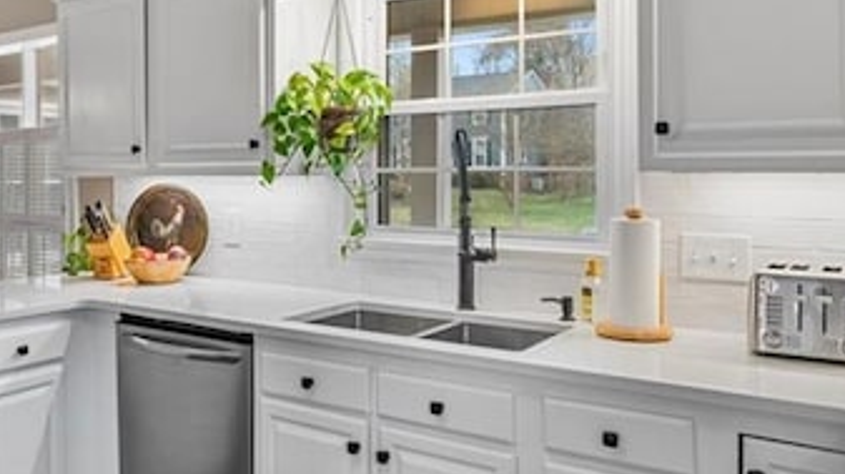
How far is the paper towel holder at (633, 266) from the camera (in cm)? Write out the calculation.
Opposite edges: (631, 206), (646, 343)
Real span ≈ 36.1 cm
Apparent span = √((646 − 631)² + (343 − 206)²) = 138 px
Focal length ≈ 820 px
Distance from the camera = focal length × real span ÷ apparent span = 820 × 36.1 ÷ 138 = 214.5 cm
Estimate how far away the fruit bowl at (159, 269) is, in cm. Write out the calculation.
Opposite edges: (129, 271), (190, 267)
Real span ≈ 23.7 cm
Apparent span = √((190 − 129)² + (271 − 267)²) = 61 px
Distance from the camera = focal length × real span ÷ apparent span = 820 × 23.7 ÷ 61 = 318.6 cm
